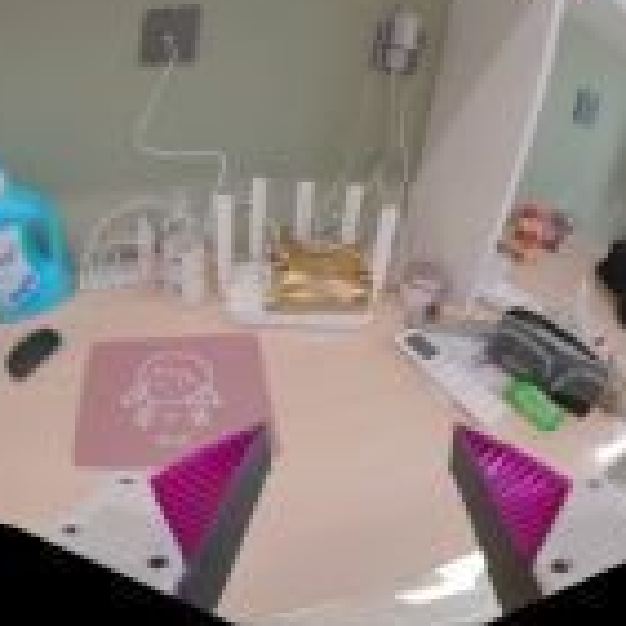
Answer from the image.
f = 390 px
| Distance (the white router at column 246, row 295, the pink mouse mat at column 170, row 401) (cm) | 20.8 |
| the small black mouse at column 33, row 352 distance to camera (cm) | 46.0 |
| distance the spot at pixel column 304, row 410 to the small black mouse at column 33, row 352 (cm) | 41.3 |
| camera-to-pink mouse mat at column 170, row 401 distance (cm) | 46.3 |
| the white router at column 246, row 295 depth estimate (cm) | 59.5 |
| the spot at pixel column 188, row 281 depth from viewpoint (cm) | 56.4 |
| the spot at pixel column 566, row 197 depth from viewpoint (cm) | 85.0 |
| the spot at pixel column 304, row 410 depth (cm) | 47.8 |
